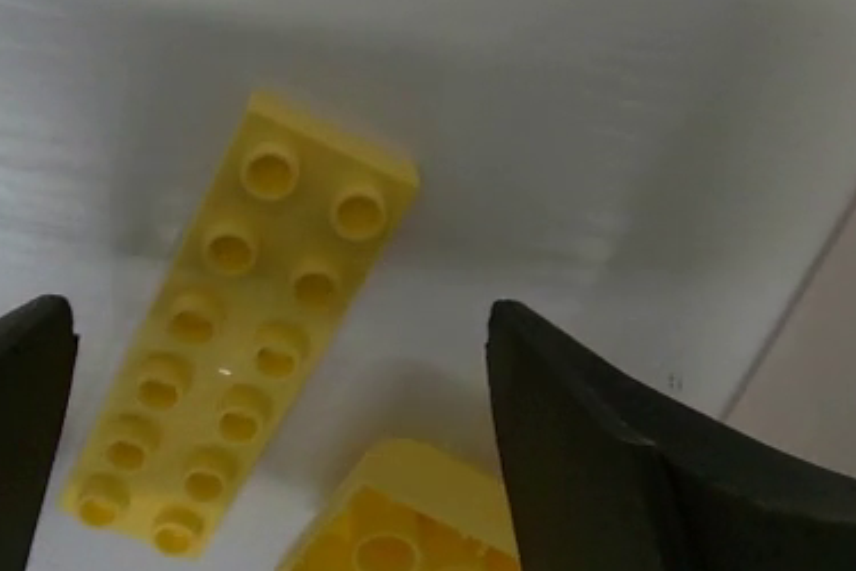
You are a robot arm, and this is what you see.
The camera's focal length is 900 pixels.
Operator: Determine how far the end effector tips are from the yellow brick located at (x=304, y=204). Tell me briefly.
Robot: 1.9 centimetres away.
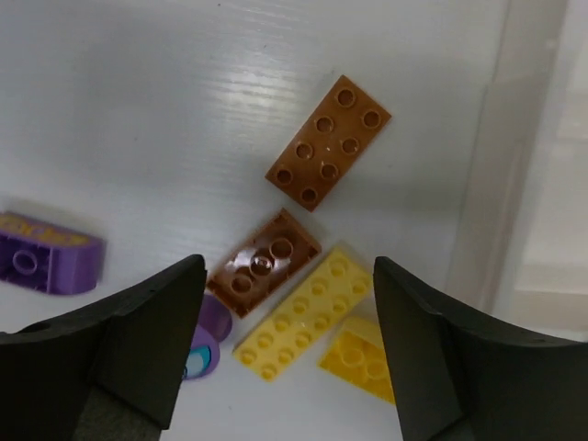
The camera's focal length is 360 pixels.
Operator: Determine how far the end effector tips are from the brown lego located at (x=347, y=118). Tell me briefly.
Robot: 7.9 centimetres away.
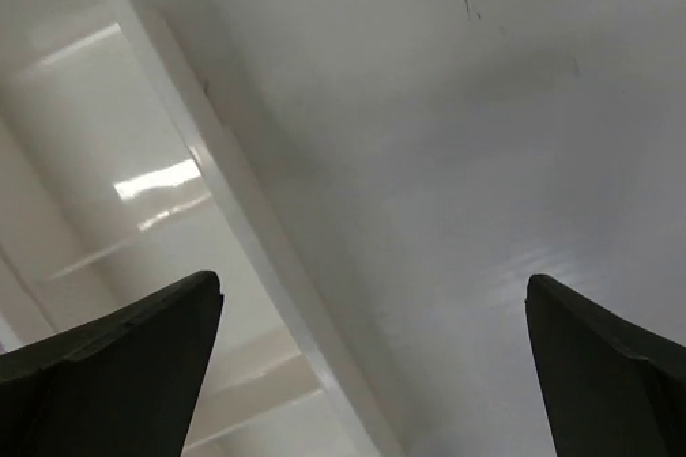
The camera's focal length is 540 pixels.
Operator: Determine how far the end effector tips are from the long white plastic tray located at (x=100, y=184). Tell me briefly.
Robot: 15.5 centimetres away.
